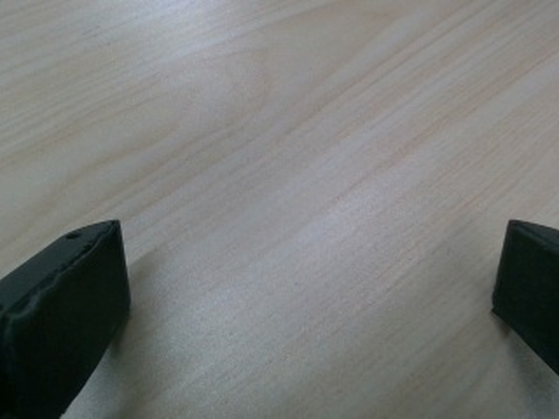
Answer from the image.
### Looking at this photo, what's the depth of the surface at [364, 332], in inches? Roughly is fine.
4 inches.

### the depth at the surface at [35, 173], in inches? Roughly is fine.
5 inches.

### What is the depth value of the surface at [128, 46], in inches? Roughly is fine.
6 inches.

